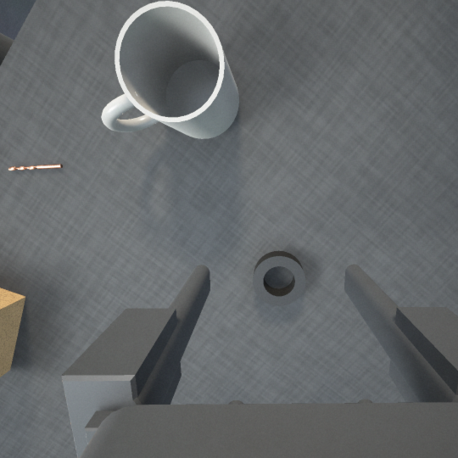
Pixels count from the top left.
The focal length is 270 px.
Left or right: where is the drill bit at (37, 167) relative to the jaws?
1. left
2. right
1. left
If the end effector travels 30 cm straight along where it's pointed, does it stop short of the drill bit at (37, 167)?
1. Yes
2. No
2. No
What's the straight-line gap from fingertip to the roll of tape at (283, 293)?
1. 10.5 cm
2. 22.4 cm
1. 10.5 cm
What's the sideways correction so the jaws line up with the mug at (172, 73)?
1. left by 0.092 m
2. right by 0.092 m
1. left by 0.092 m
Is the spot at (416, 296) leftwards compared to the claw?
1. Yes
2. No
2. No
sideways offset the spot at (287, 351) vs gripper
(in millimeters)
right by 18 mm
